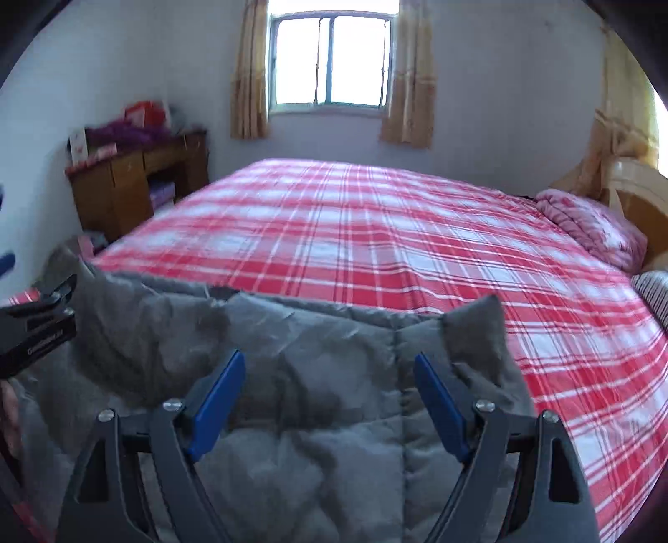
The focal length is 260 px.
### Is the spot at x=265, y=161 nearer to the point the photo was taken from than the spot at x=185, y=107?
yep

### Estimate the distance between the camera and the spot at x=249, y=117. Measure in cm. Digits only.
161

### The spot at x=368, y=110 or the spot at x=500, y=236: which one is nearer the camera?
spot at x=500, y=236

### Measure the straight-line distance from the spot at x=368, y=110 to the spot at x=249, y=117. Measure in cm. Digits only.
92

### What's the distance from my viewpoint to the spot at x=271, y=138? Measure in cm. Digits only.
179

